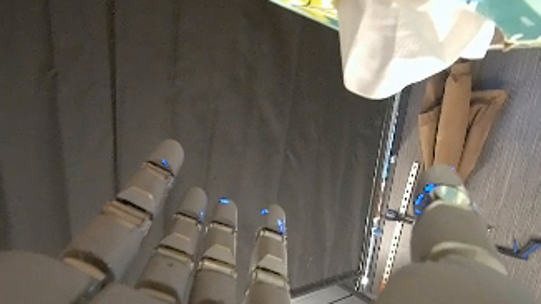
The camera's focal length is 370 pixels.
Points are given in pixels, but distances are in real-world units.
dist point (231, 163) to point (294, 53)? approx. 272 millimetres
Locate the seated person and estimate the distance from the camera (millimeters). no seated person in this image
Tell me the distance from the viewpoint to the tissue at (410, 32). approx. 170 millimetres
